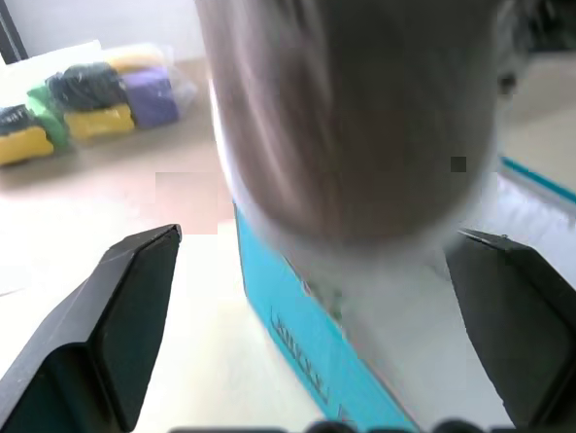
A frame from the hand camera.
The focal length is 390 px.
- How far from the camera would you say the spot at pixel (47,72) is, in centimetres?
- That's 37.2 centimeters.
- Report the depth value at the spot at pixel (493,262). (Unit: centimetres)
- Close to 8.2 centimeters.
- depth of the spot at pixel (160,259)
(Unit: centimetres)
- Approximately 9.0 centimeters.
- Give the range difference of the spot at pixel (48,122) relative to the spot at pixel (225,293). (Unit: centimetres)
- by 10.4 centimeters
- How far away from the viewer does the spot at pixel (103,90) sit, in centimetres?
- The depth is 37.3 centimeters.
